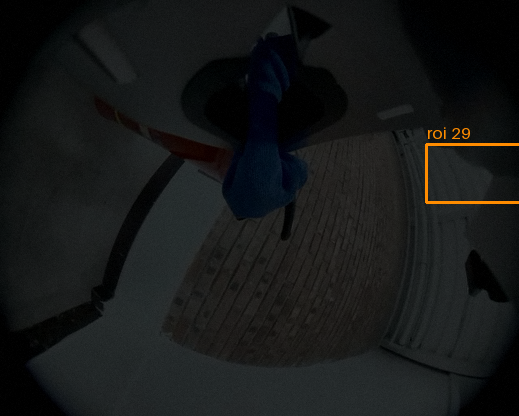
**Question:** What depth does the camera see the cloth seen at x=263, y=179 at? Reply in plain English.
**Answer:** I'd say 3.6 inches.

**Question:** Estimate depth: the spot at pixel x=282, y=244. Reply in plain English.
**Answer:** I'd say 22.1 inches.

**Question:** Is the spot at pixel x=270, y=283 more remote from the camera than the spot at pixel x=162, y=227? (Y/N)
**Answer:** Y

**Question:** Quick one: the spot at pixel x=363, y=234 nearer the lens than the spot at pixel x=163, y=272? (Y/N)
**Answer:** N

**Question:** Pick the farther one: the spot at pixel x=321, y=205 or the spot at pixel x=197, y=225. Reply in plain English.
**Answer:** The spot at pixel x=321, y=205 is the farther one.

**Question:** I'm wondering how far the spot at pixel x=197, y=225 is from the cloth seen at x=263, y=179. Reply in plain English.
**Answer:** I get 18.2 inches.

